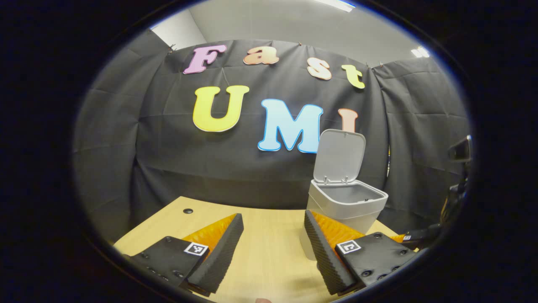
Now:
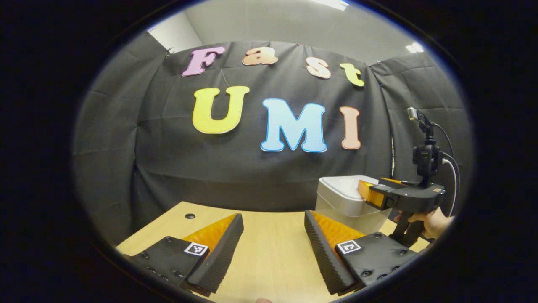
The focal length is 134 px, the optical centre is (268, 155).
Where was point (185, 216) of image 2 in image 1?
[184, 211]
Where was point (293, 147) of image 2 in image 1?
[289, 147]
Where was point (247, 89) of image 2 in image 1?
[247, 88]
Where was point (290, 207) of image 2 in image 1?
[285, 205]
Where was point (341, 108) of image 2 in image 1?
[339, 110]
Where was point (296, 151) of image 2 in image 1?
[292, 151]
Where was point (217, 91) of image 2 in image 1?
[218, 89]
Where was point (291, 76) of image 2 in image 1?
[292, 77]
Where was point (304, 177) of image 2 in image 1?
[299, 176]
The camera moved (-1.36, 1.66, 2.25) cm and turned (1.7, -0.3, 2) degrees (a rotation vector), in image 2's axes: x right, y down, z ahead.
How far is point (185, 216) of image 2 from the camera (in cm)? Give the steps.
Same point in image 1: (184, 211)
Lens distortion: too large to triangulate
Depth ≈ 55.1 cm
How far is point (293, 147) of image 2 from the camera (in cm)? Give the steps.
Same point in image 1: (289, 147)
Lens distortion: small
Without the rotation = (289, 147) rotated by (-1.7, 0.3, -2) degrees = (289, 150)
Parallax in x = 289 - 293 = -4 px, too small to triangulate
Depth ≈ 70.2 cm
